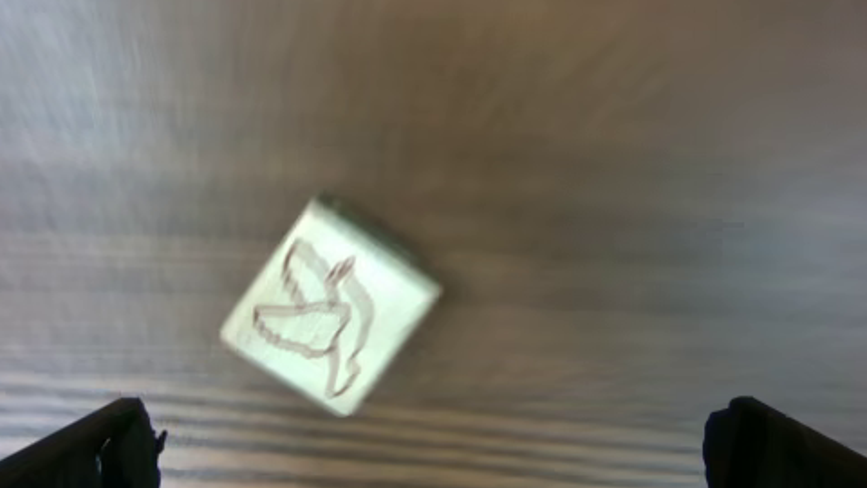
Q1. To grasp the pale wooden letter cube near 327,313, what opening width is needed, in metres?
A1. Somewhere near 0.027 m.

